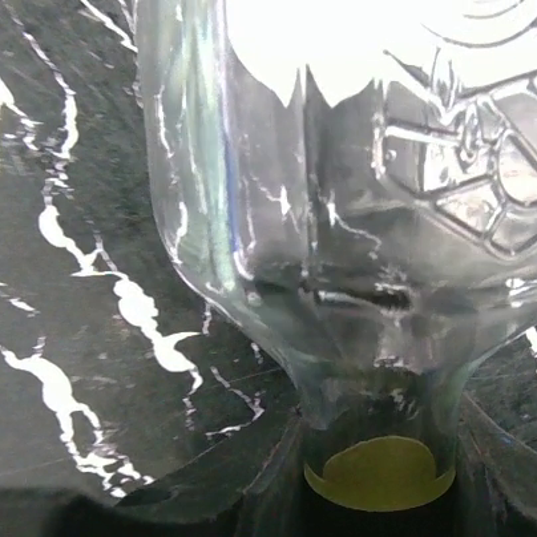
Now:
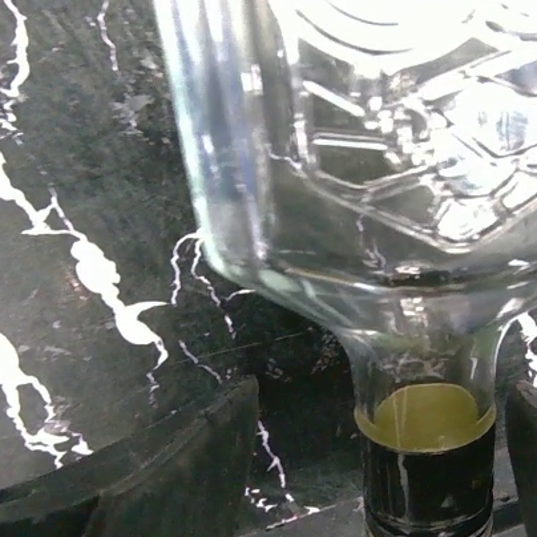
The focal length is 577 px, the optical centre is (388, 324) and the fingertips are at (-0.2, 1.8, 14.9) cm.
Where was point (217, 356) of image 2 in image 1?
[246, 381]
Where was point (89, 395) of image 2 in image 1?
[133, 420]
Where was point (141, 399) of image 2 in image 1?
[179, 422]
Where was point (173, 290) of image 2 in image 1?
[204, 321]
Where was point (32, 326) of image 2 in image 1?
[82, 358]
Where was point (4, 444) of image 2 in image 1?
[59, 467]
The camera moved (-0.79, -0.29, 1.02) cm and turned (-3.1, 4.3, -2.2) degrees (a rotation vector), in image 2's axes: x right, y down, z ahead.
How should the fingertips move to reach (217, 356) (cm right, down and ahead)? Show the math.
In image 1: (246, 381)
Lens distortion: small
Corrected for the turn = (246, 381) rotated by (3.1, -4.3, 2.2) degrees = (198, 344)
Parallax in x = 198 - 217 = -19 px
Pixels from centre = 198 - 388 = -190 px
Depth = (focal length * move right - pixels from centre * move ahead) / parallax = (577 * (-0.79) - (-190) * 1.02) / (-19) = (-455.83 - (-193.8)) / (-19) = -262.03 / (-19) = 13.8 cm
Right of the camera = (x - centre x) * depth / focal length = (217 - 388) * 13.8 / 577 = -4.1 cm
Down from the camera = (y - centre y) * depth / focal length = (356 - 324) * 13.8 / 577 = 0.8 cm
Offset = (right, down, depth) - fingertips = (-4.1, 0.8, 13.8) - (-0.2, 1.8, 14.9) = (-3.9, -1.0, -1.1) cm
Would closing now pinch that exact spot? maybe
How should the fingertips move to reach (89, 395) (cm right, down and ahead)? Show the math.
In image 1: (133, 420)
Lens distortion: small
Corrected for the turn = (133, 420) rotated by (3.1, -4.3, 2.2) degrees = (78, 380)
Parallax in y = 380 - 395 = -15 px
Pixels from centre = 380 - 324 = 56 px
Depth = (focal length * move down - pixels from centre * move ahead) / parallax = (577 * (-0.29) - 56 * 1.02) / (-15) = (-167.33 - 57.12) / (-15) = -224.45 / (-15) = 15.0 cm
Right of the camera = (x - centre x) * depth / focal length = (89 - 388) * 15.0 / 577 = -7.8 cm
Down from the camera = (y - centre y) * depth / focal length = (395 - 324) * 15.0 / 577 = 1.8 cm
Offset = (right, down, depth) - fingertips = (-7.8, 1.8, 15.0) - (-0.2, 1.8, 14.9) = (-7.6, 0.0, 0.1) cm
Would closing now pinch that exact spot? no
